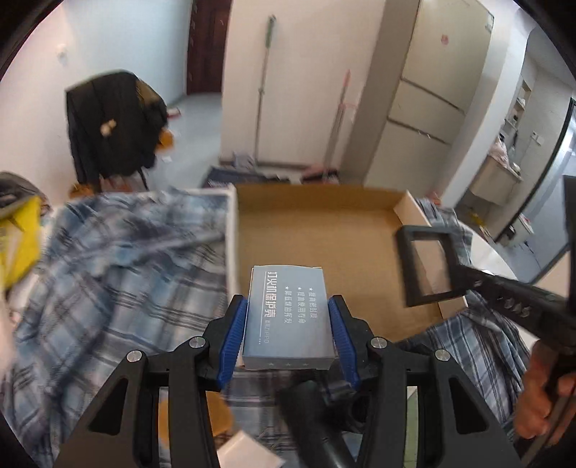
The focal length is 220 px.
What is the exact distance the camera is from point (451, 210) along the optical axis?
341 millimetres

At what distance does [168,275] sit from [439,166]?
157.5cm

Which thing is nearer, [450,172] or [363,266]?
[363,266]

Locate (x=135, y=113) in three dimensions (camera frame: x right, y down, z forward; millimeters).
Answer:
(-820, -696, 827)

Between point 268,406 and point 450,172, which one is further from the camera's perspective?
point 450,172

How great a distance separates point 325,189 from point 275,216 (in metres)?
0.069

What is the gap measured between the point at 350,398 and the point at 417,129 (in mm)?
1317

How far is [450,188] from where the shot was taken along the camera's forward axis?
4.444ft

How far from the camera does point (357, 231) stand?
27.4 centimetres

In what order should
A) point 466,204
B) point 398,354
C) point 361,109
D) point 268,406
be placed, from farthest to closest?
point 466,204
point 361,109
point 268,406
point 398,354

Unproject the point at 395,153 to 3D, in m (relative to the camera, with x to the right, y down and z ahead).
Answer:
(0.624, -0.524, 1.104)

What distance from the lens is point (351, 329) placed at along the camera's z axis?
79 millimetres

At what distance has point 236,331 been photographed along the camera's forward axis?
8.5cm

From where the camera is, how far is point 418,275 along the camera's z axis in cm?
15.6

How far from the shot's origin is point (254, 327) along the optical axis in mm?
101

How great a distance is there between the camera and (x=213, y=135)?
202.7 cm

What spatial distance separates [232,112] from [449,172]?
1.665 m

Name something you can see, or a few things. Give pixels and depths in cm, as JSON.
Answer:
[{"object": "grey-blue carton", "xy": [286, 317], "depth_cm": 10.6}, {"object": "cardboard tray", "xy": [324, 230], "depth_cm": 26.5}]
